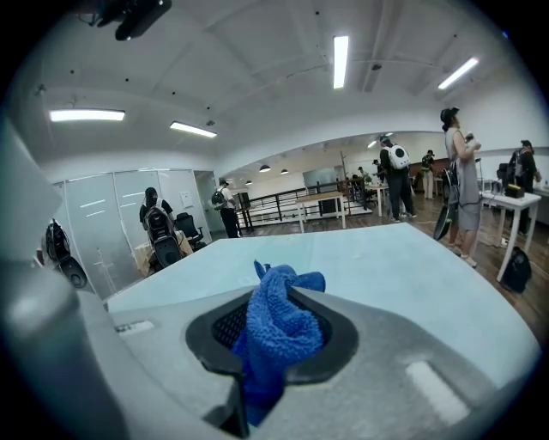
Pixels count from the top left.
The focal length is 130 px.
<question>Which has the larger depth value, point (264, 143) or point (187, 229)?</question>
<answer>My answer is point (264, 143).</answer>
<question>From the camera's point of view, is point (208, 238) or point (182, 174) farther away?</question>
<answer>Farther: point (208, 238)</answer>
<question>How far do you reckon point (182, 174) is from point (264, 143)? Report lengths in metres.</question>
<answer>Approximately 2.57 m.</answer>
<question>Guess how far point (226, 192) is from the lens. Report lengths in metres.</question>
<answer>The depth is 2.90 m.</answer>
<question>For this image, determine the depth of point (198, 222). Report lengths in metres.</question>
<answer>About 3.52 m.</answer>
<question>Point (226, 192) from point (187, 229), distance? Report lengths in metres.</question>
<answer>Around 1.40 m, point to point.</answer>
